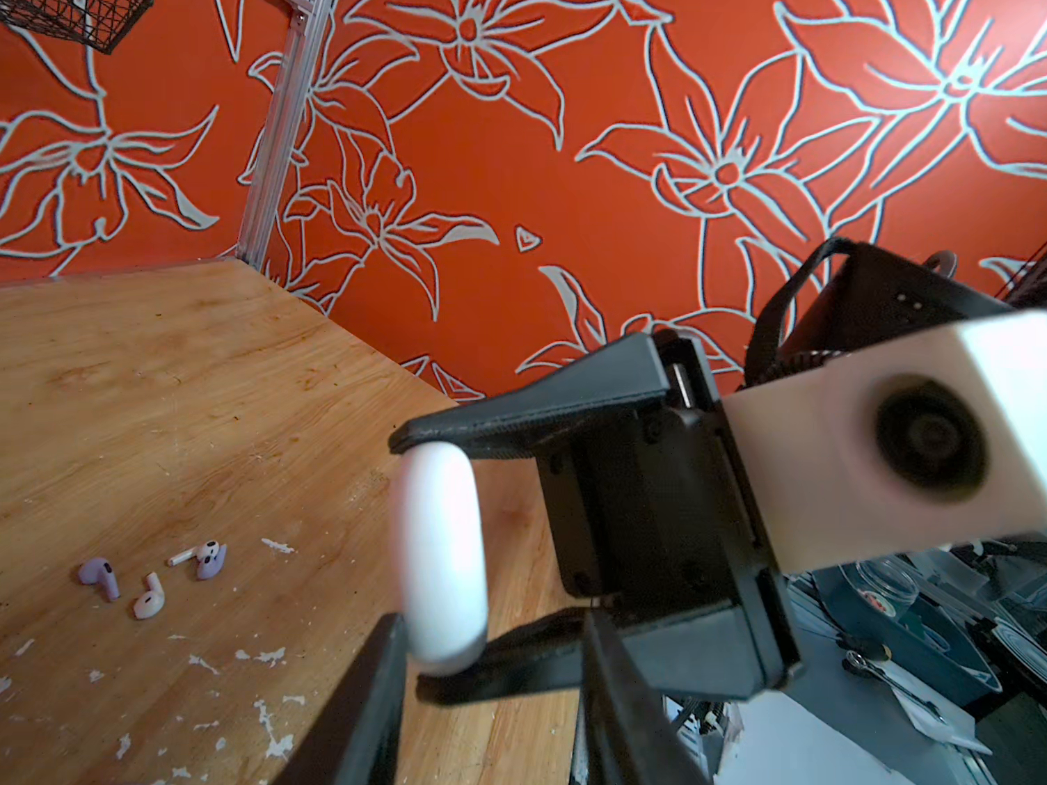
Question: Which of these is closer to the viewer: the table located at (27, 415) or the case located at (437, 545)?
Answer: The case.

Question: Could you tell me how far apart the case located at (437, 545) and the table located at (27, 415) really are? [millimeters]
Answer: Approximately 489mm.

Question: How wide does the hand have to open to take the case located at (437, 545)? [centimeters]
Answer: Approximately 1.9cm.

